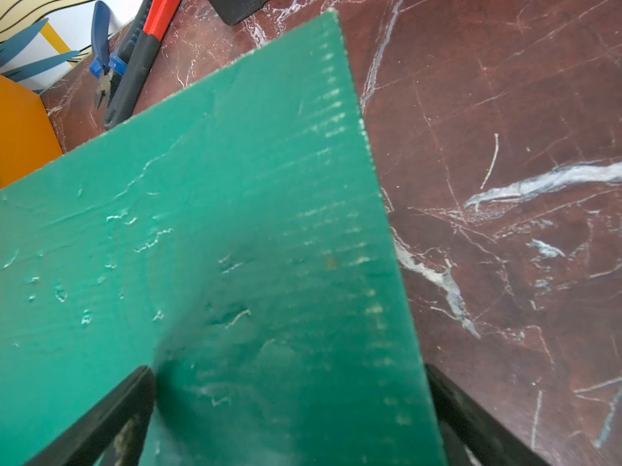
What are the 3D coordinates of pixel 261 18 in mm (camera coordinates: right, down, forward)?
(-48, -189, 240)

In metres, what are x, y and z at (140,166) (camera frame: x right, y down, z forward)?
(-0.076, -0.028, 0.109)

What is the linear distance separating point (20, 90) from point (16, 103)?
39 mm

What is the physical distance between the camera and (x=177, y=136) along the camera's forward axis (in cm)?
10.4

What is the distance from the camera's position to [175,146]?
0.103 m

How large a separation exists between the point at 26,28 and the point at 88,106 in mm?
135

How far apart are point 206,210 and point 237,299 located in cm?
3.4

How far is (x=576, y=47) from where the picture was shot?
17.2cm

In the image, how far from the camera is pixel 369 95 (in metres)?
0.203

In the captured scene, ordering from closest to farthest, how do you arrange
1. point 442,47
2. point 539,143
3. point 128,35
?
point 539,143
point 442,47
point 128,35

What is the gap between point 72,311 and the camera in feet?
0.369

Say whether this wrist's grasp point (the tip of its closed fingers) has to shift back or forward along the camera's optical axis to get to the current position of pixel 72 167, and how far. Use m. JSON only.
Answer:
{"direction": "forward", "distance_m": 0.027}

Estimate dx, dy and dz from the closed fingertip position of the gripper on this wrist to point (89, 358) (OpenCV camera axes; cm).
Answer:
(-8.8, 0.2, 1.1)

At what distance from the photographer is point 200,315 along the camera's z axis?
0.094 meters

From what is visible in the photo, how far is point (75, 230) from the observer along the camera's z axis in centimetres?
11.8

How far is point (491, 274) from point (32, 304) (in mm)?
256

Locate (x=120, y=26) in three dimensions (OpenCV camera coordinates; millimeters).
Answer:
(-255, -257, 319)

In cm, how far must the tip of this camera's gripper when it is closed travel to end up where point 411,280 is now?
11.4

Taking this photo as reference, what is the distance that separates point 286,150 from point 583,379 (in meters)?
0.188

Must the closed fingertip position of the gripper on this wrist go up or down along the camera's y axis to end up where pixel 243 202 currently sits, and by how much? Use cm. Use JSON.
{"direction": "up", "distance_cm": 6.0}

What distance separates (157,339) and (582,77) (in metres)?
0.261

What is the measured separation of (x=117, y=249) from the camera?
4.27 inches

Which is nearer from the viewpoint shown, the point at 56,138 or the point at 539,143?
the point at 539,143

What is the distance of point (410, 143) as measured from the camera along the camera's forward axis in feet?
0.625

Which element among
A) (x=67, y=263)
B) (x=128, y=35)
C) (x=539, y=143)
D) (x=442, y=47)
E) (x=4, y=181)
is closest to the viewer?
(x=67, y=263)

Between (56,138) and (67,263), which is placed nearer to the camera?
(67,263)

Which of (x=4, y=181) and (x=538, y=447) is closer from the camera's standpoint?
(x=538, y=447)
